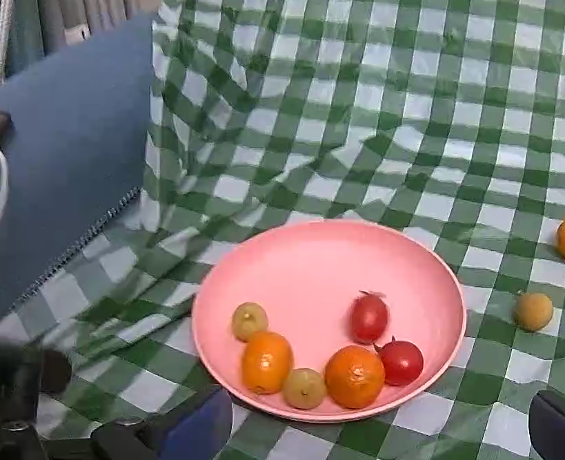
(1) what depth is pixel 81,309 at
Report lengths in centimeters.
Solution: around 38.5 cm
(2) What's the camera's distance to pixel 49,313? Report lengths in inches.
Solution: around 14.6 in
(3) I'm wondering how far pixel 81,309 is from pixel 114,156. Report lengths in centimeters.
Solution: around 15.2 cm
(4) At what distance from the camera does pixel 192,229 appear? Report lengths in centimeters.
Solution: around 45.3 cm
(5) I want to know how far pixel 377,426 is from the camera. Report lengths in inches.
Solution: around 12.0 in
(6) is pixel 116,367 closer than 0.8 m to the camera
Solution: yes
